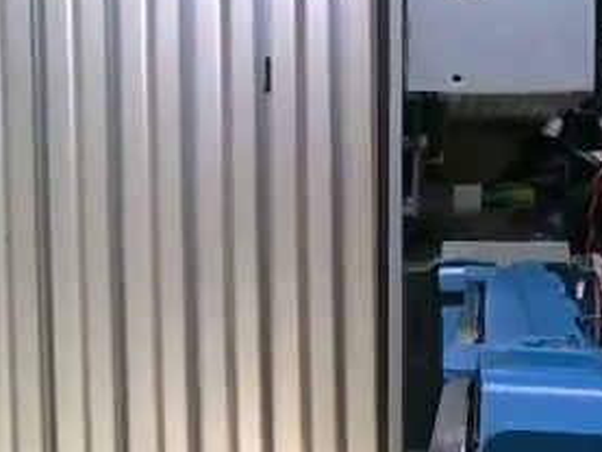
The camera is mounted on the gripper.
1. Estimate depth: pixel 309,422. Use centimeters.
45.6 centimeters.
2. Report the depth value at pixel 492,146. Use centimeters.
I'd say 41.3 centimeters.
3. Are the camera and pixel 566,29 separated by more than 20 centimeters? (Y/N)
Y
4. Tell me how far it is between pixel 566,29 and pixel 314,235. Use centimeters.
The distance is about 21.2 centimeters.
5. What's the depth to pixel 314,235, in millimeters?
About 455 millimeters.
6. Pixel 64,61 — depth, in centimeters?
Close to 46.8 centimeters.
